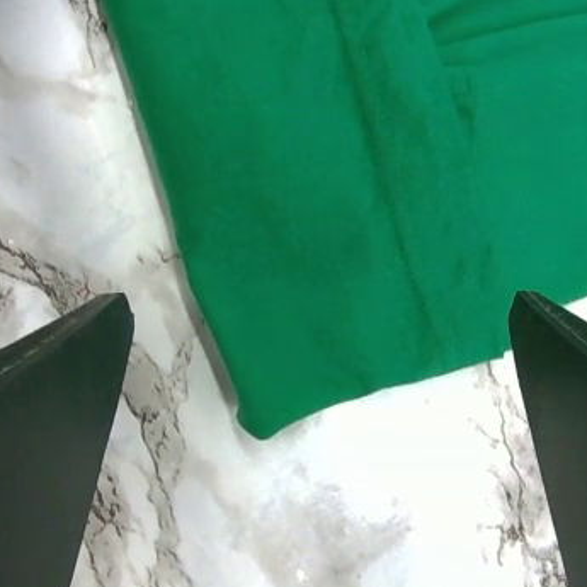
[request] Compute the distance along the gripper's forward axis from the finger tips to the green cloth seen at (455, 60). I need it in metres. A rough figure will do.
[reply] 0.10 m
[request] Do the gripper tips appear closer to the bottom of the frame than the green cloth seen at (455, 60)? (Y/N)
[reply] Y
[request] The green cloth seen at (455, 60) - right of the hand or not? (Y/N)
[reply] Y
